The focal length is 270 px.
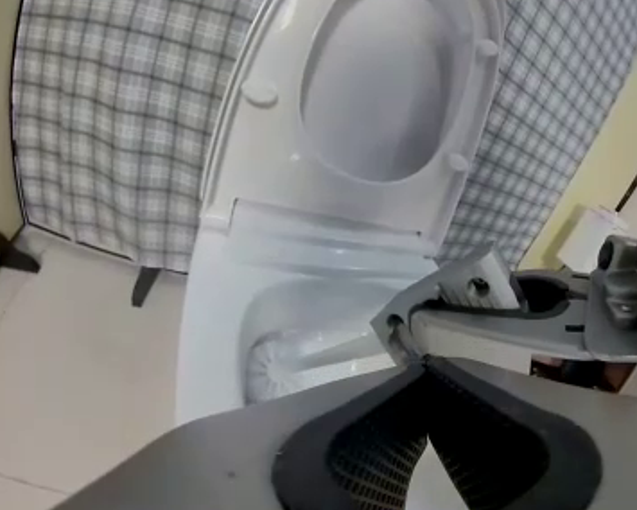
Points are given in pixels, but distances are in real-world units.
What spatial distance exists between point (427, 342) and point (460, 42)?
0.415m

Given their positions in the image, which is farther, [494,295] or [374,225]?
[374,225]

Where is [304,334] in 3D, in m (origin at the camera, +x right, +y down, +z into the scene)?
(-0.025, 0.123, 0.429)

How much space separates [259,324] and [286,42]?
0.329 metres

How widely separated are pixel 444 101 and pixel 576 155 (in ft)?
2.943

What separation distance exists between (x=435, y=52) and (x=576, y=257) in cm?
113.1

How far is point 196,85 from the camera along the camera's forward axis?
0.511 metres

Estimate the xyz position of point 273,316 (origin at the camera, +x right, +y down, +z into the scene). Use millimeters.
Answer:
(-59, 80, 367)

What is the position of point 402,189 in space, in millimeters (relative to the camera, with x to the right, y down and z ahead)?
(124, -98, 385)

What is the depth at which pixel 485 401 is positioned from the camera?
6.1 cm

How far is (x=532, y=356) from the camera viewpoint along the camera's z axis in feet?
0.309

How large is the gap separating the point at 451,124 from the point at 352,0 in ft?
0.754

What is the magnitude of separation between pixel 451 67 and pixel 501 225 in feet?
2.531

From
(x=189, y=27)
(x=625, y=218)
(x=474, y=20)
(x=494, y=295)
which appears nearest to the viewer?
(x=494, y=295)

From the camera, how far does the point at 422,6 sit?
0.282 meters

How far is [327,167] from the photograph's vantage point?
347 millimetres

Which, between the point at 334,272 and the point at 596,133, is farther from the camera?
the point at 596,133

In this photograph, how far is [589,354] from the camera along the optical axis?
0.236 ft

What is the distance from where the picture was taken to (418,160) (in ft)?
1.242

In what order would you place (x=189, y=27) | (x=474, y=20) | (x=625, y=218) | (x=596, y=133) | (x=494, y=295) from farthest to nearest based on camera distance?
(x=625, y=218), (x=596, y=133), (x=189, y=27), (x=474, y=20), (x=494, y=295)

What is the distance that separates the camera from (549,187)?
78.3 cm

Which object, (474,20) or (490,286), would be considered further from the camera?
(474,20)

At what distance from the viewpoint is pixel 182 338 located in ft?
0.805
